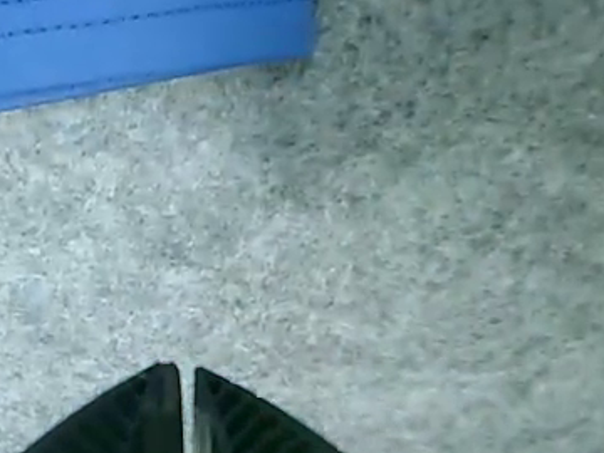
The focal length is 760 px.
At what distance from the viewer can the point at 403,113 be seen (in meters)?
0.160

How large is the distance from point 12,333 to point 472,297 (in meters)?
0.109

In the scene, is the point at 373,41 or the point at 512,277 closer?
the point at 373,41

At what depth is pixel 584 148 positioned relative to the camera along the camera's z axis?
0.169m

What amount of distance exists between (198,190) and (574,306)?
9.5cm

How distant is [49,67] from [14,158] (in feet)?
0.075

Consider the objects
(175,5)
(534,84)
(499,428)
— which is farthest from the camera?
(499,428)

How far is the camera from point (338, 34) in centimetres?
15.1

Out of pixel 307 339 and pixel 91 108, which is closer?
pixel 91 108

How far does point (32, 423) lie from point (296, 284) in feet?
0.252

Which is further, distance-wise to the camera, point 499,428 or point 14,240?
point 499,428

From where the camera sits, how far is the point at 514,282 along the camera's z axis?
18.3 centimetres

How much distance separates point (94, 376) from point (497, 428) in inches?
4.16

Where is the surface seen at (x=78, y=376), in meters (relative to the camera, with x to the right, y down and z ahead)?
(-0.055, 0.037, 0.180)

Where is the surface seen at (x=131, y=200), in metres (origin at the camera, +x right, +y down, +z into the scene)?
(-0.037, -0.006, 0.161)

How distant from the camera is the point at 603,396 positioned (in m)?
0.203

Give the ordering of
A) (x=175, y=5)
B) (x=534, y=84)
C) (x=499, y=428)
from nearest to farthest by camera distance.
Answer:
(x=175, y=5), (x=534, y=84), (x=499, y=428)

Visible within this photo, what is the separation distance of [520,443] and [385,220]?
80 mm

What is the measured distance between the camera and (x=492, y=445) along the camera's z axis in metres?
0.206

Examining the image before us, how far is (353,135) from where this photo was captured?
0.528ft

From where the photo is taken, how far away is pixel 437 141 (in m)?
0.164

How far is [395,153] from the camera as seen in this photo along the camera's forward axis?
16.4 cm

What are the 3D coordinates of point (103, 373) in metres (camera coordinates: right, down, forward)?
(-0.049, 0.036, 0.180)
